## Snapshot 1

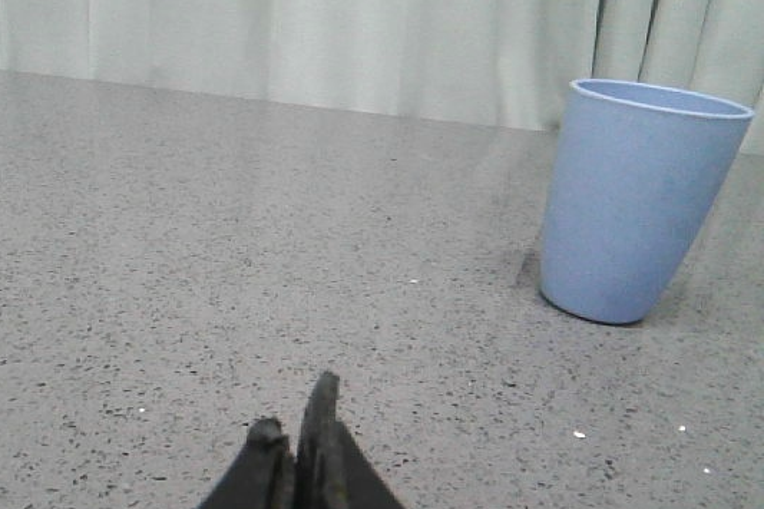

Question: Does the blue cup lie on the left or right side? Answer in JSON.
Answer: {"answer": "right"}

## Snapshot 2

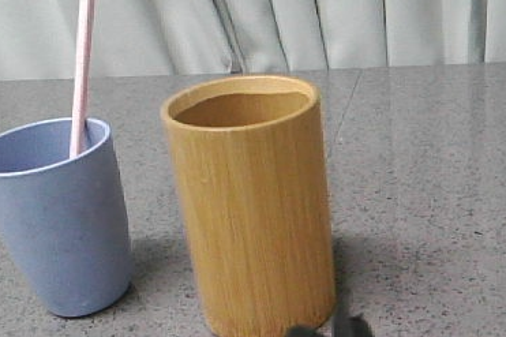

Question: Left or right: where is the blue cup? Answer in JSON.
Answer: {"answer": "left"}

